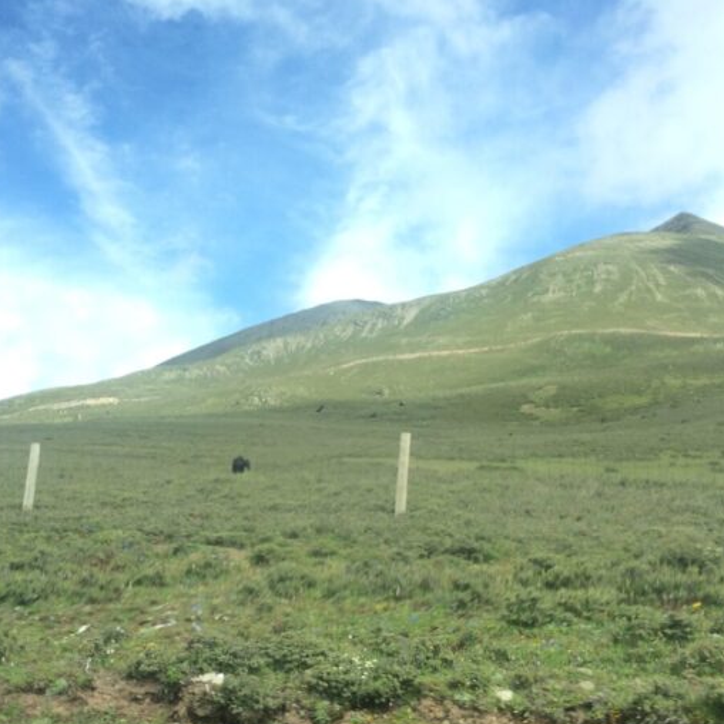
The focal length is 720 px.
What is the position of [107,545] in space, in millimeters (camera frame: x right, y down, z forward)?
(-5140, 3712, 14302)

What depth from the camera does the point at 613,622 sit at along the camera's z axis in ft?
28.4

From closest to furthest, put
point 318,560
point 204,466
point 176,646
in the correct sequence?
1. point 176,646
2. point 318,560
3. point 204,466

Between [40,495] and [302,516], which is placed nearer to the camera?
[302,516]

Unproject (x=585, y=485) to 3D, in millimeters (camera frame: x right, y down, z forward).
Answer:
(7600, 4231, 24576)

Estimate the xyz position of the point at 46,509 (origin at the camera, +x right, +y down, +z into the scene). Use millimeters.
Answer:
(-8795, 4127, 19695)

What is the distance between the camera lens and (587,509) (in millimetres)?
18425

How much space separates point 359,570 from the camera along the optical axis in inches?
461

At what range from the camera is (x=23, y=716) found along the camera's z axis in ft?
23.4

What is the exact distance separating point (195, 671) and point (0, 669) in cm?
240

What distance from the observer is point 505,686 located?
6898 mm

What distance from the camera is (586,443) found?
156 ft

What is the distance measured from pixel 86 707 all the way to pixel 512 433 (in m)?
62.1

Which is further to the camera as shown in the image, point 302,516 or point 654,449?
point 654,449

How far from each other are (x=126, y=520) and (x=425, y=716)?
12572mm

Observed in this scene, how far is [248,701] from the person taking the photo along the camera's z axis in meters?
6.86

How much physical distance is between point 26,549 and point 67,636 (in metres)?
5.70

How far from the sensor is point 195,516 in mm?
18708

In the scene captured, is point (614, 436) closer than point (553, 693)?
No

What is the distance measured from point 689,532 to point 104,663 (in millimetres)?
10797

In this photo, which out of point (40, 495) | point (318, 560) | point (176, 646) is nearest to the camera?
point (176, 646)

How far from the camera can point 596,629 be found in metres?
8.52

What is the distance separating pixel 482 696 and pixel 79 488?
21.9 m
